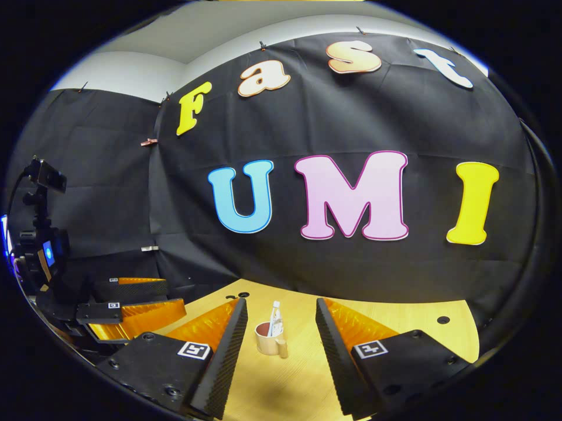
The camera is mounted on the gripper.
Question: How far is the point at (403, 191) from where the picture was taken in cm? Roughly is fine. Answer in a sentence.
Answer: The point at (403, 191) sits about 46 cm away.

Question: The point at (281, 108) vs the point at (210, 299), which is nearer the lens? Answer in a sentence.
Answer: That's the point at (281, 108).

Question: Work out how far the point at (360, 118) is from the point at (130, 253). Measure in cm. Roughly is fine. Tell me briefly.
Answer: 124 cm or so.

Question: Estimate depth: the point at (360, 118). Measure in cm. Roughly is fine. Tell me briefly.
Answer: 48 cm from the camera.

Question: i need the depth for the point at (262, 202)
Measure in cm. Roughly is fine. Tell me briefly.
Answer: 68 cm from the camera.

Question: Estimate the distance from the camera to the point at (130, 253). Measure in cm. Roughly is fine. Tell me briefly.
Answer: Depth: 75 cm.

